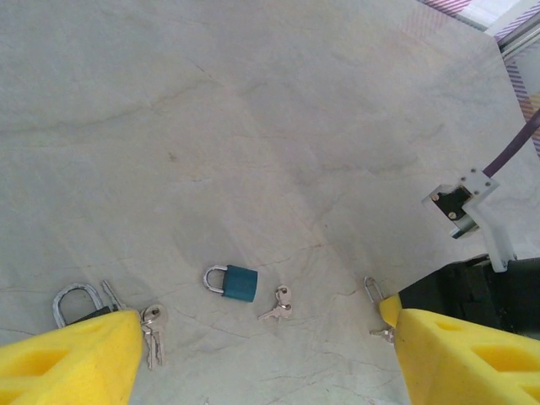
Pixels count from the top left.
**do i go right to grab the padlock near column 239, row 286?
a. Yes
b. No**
b

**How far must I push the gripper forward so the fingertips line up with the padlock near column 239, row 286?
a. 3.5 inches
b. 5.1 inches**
b

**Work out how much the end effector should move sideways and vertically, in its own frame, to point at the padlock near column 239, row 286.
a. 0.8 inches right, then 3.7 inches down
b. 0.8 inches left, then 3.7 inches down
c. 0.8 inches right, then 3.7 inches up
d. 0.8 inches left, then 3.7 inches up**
b

